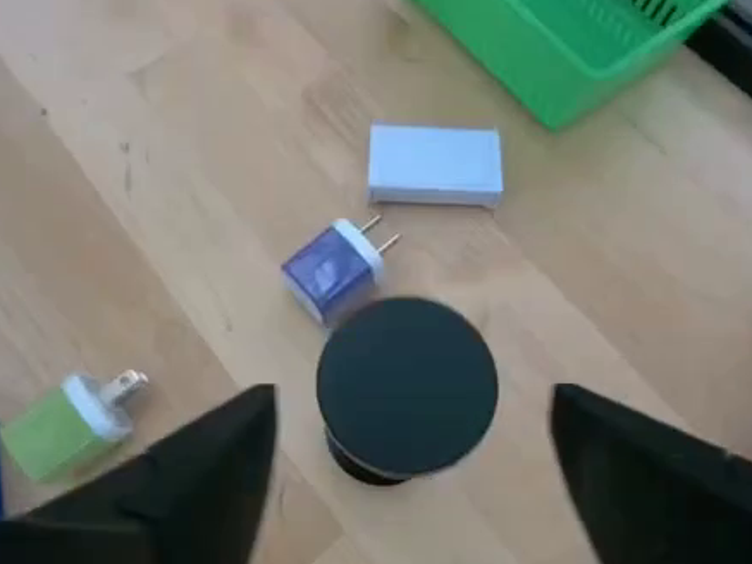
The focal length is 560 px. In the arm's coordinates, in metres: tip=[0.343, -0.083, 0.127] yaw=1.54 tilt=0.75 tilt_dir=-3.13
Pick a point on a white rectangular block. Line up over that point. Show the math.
White rectangular block: pixel (434, 165)
Going straight down, the gripper lands at: (408, 432)
Offset right in the image ≈ 0.019 m
Offset up in the image ≈ 0.136 m
Image right, in the arm's axes = (cos(yaw), sin(yaw)) = (cos(1.54), sin(1.54)) = (0.031, 1.000)
Image up, in the arm's axes = (-sin(yaw), cos(yaw)) = (-1.000, 0.031)
Move = offset right × image right + offset up × image up = 0.019 × (0.031, 1.000) + 0.136 × (-1.000, 0.031) = (-0.135, 0.023) m
Goal = tip + move = (0.343, -0.083) + (-0.135, 0.023) = (0.208, -0.060) m
Length of the move = √((-0.135)² + 0.023²) = 0.137 m
Lined up before the move (within 0.02 m)? 0.137 ≥ 0.02, so no
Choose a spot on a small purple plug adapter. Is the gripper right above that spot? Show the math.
Small purple plug adapter: pixel (329, 270)
Going straight down, the gripper lands at: (408, 432)
Offset right in the image ≈ -0.027 m
Offset up in the image ≈ 0.076 m
Image right, in the arm's axes = (cos(yaw), sin(yaw)) = (cos(1.54), sin(1.54)) = (0.031, 1.000)
Image up, in the arm's axes = (-sin(yaw), cos(yaw)) = (-1.000, 0.031)
Move = offset right × image right + offset up × image up = -0.027 × (0.031, 1.000) + 0.076 × (-1.000, 0.031) = (-0.077, -0.025) m
Goal = tip + move = (0.343, -0.083) + (-0.077, -0.025) = (0.266, -0.108) m
Length of the move = √((-0.077)² + (-0.025)²) = 0.081 m
Lined up (within 0.02 m)? 0.081 ≥ 0.02, so no
